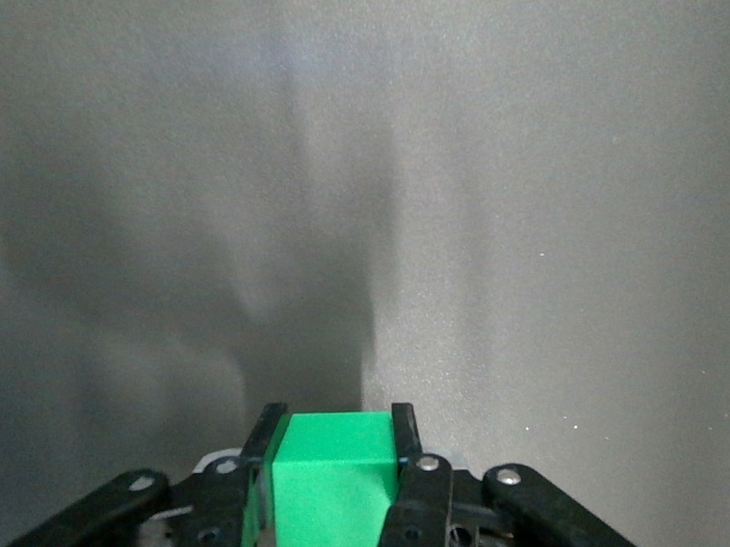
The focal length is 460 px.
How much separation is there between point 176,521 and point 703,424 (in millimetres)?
227

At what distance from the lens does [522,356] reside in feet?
0.63

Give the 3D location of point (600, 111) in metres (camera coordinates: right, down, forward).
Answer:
(0.088, -0.060, 0.170)

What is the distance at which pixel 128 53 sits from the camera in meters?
0.15

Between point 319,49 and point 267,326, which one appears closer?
point 319,49

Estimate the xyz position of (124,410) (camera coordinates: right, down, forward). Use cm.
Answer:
(-9.4, 5.4, 18.1)

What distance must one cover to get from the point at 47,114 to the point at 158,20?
4.8 cm

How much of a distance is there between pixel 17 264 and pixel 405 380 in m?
0.15

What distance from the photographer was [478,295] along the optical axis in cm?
18.4

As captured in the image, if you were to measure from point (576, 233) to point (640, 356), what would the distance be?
0.07 m

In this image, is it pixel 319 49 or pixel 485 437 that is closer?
pixel 319 49

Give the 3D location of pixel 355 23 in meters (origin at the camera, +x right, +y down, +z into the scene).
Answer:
(-0.003, -0.084, 0.154)

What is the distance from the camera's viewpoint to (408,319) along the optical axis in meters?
0.18

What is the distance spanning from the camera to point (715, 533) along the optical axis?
8.96 inches

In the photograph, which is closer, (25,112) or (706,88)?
(25,112)

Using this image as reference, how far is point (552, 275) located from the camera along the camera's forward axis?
0.607 feet

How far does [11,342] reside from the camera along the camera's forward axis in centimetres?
17.0

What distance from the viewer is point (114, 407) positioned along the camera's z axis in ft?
0.59

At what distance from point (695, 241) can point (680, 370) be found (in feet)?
0.19

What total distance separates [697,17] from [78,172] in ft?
0.74

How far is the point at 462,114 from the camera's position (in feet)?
0.54
